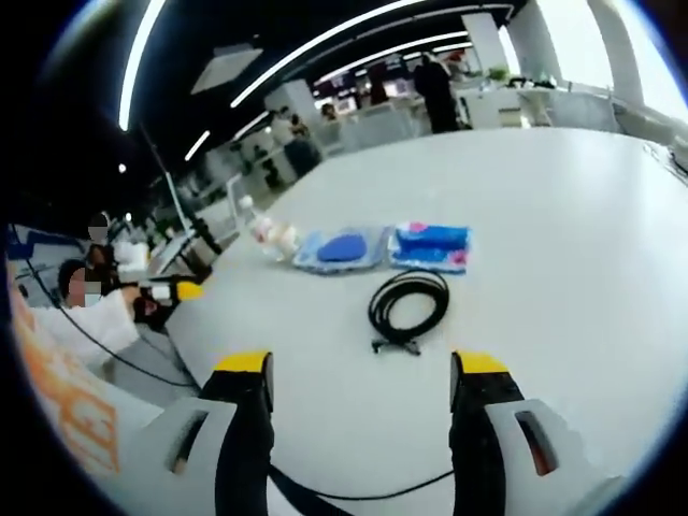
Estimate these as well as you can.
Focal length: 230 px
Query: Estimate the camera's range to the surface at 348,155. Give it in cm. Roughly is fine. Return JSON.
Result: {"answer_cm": 113}
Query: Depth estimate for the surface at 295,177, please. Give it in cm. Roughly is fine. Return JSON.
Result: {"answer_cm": 417}
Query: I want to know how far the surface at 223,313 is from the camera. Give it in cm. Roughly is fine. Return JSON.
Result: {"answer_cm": 47}
